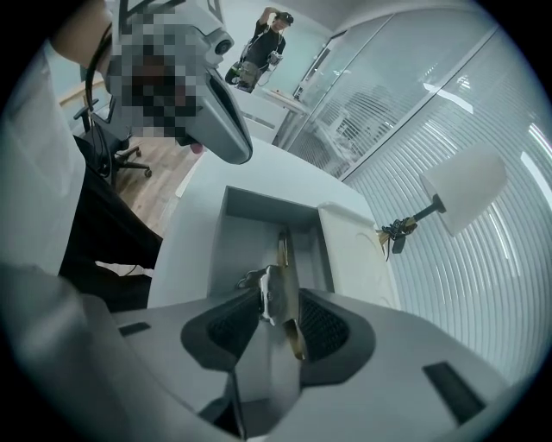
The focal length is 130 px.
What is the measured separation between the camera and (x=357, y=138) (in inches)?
24.98

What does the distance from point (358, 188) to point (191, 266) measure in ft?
2.41

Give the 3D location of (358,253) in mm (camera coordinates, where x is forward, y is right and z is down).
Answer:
(161, 113, 46)

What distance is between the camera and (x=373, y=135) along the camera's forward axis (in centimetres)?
52.6

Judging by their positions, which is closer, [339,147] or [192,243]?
[192,243]

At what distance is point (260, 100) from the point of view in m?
0.46

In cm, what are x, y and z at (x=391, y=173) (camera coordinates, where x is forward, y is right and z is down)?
(44.4, 50.2, -20.8)

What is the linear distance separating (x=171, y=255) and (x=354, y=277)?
0.21 metres

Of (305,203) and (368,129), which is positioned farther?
(368,129)

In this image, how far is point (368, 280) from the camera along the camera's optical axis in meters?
0.14

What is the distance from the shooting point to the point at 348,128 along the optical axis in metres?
0.71

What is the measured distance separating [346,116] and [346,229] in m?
1.05

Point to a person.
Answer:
(263, 39)

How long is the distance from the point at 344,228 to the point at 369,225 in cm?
8.3

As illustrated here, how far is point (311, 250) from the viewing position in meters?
0.20

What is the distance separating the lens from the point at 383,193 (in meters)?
0.47

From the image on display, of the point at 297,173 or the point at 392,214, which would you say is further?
the point at 392,214

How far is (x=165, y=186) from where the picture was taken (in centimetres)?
90.9
